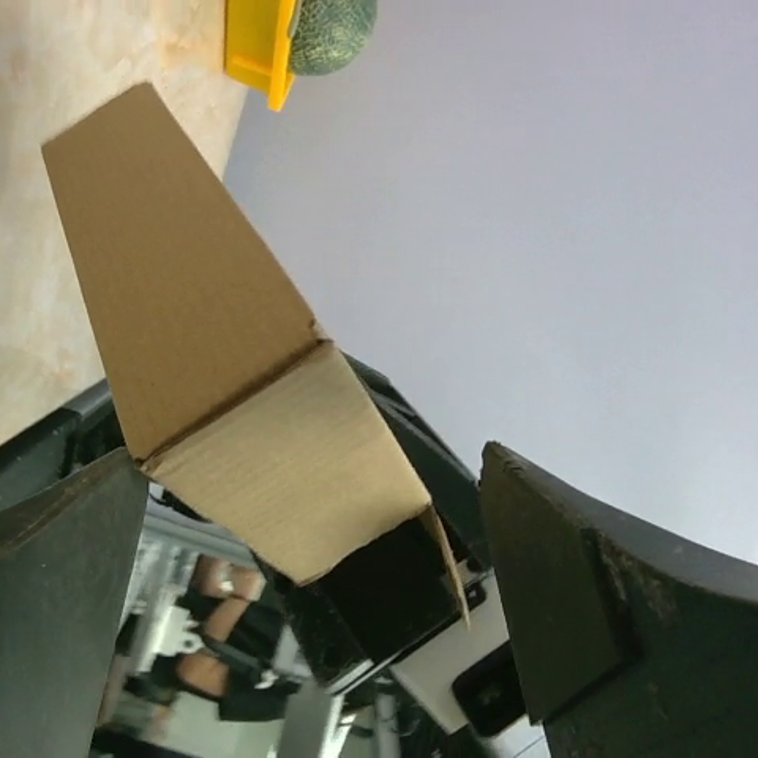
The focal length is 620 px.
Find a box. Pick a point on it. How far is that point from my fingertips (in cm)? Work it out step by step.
Where the fingertips would meet: pixel (310, 459), depth ≈ 14.9 cm
Box: pixel (243, 409), depth ≈ 13.2 cm
Ahead = object depth - fingertip depth = 13.2 - 14.9 = -1.7 cm
Right of the fingertips ≈ -1.4 cm
Down from the fingertips ≈ -1.3 cm
Distance = √(ahead² + right² + down²) = √((-1.7)² + (-1.4)² + (-1.3)²) = 2.6 cm
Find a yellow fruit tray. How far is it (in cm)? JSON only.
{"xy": [258, 71], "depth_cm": 57.3}
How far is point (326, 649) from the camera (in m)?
0.230
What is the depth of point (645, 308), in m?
0.817
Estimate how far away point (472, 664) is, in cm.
23.2
